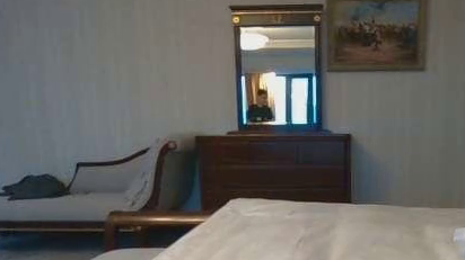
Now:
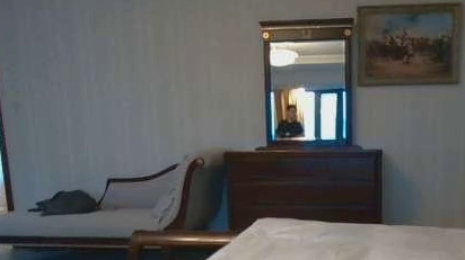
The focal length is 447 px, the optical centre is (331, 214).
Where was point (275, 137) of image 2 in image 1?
[247, 122]
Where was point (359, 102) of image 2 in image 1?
[329, 87]
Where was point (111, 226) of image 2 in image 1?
[82, 210]
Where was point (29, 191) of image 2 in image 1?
out of view
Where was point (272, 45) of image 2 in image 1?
[242, 29]
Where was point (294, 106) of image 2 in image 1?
[264, 90]
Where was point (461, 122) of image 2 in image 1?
[426, 107]
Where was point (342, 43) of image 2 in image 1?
[312, 28]
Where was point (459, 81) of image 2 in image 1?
[425, 68]
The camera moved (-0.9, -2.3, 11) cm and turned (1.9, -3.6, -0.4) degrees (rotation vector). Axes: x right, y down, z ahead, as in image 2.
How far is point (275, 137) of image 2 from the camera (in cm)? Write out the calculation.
In image 1: (247, 122)
Lens distortion: small
Without the rotation = (247, 122) rotated by (-1.9, 3.6, 0.4) degrees = (277, 138)
Parallax in x = 277 − 275 = 2 px, too small to triangulate
Depth by eye ≈ 359.1 cm
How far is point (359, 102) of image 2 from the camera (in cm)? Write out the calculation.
In image 1: (329, 87)
Lens distortion: small
Without the rotation = (329, 87) rotated by (-1.9, 3.6, 0.4) degrees = (358, 103)
Parallax in x = 358 − 359 = -1 px, too small to triangulate
Depth by eye ≈ 352.7 cm
